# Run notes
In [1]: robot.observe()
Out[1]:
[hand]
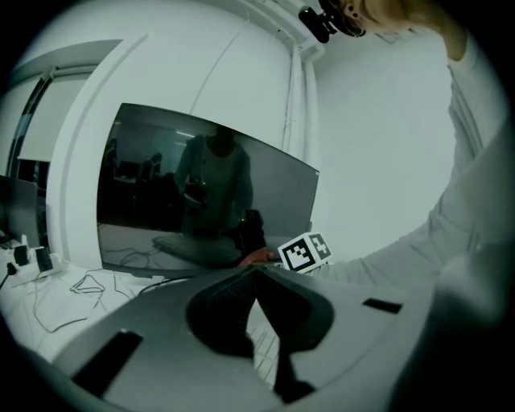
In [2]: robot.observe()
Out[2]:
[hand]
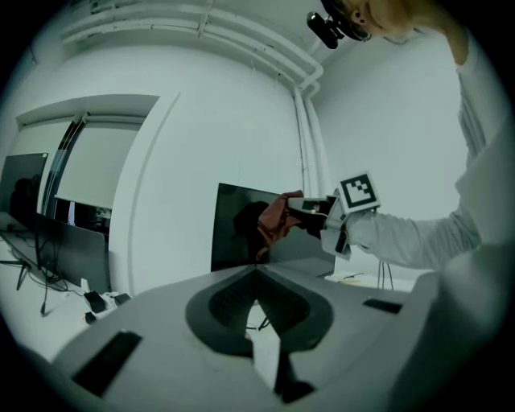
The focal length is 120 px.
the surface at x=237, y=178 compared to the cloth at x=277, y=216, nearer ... the cloth at x=277, y=216
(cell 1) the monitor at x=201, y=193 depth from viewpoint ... 243 mm
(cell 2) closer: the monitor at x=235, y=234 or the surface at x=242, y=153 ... the monitor at x=235, y=234
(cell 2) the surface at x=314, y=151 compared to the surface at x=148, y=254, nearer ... the surface at x=148, y=254
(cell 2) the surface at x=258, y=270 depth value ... 97 mm
